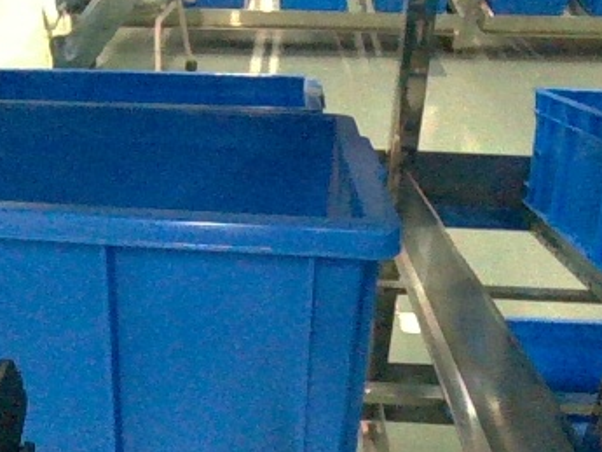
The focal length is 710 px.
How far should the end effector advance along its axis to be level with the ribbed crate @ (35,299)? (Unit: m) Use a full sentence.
Along the gripper's pointing direction, the ribbed crate @ (35,299) lies ahead of the fingertips by 0.210 meters.
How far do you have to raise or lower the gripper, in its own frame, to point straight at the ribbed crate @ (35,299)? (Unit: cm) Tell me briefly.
You'd move 13.9 centimeters down.
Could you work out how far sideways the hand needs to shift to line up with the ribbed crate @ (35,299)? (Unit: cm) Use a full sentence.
The sideways correction needed to align the end effector with the ribbed crate @ (35,299) is 11.9 centimeters to the left.
